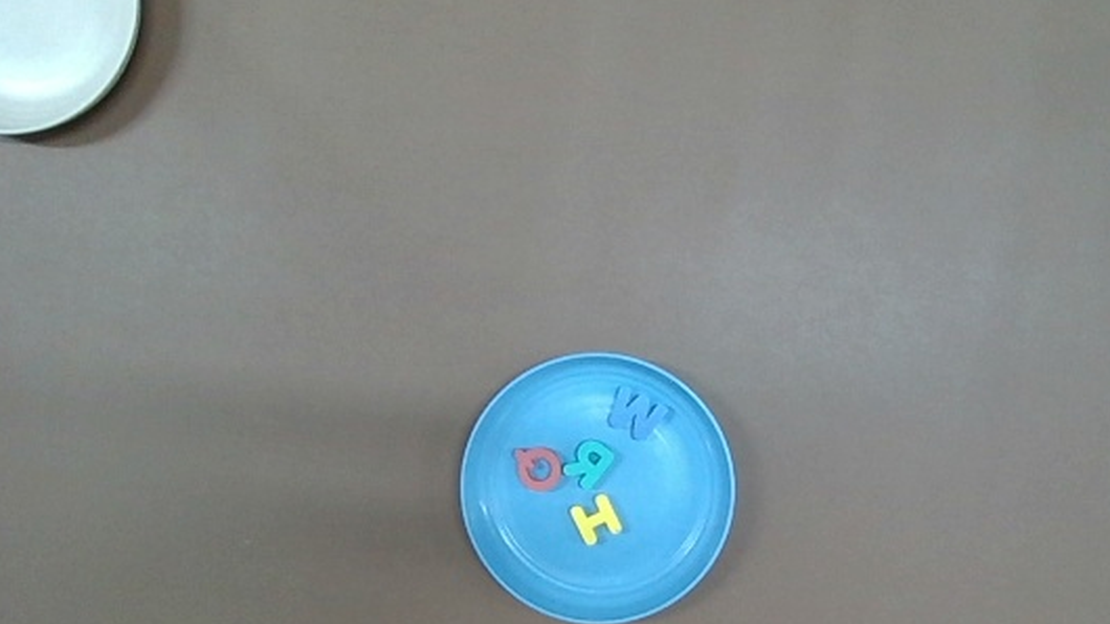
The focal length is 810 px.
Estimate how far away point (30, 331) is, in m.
0.609
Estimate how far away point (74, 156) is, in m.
0.598
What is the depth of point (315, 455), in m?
0.610
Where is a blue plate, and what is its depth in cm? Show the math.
Pixel: (597, 476)
Edges: (461, 488), (734, 488)
Size in the image = 734 - 461 = 273 px
Actual size ~ 19.7 cm
Depth = focal length * actual size / size in the image = 810 * 19.7 / 273 = 58.5 cm
